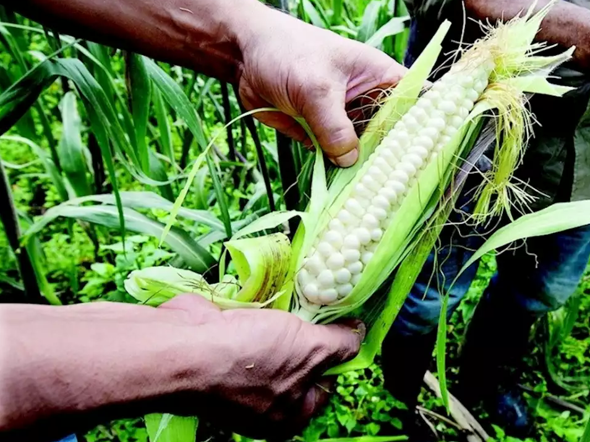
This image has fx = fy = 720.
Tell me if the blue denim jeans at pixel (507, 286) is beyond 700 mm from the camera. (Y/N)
Y
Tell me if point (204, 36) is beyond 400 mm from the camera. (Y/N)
Y
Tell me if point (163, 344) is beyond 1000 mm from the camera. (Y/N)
N
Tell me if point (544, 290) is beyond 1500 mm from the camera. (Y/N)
N
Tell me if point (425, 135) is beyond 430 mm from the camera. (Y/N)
Y
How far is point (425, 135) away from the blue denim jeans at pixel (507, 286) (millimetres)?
520 mm
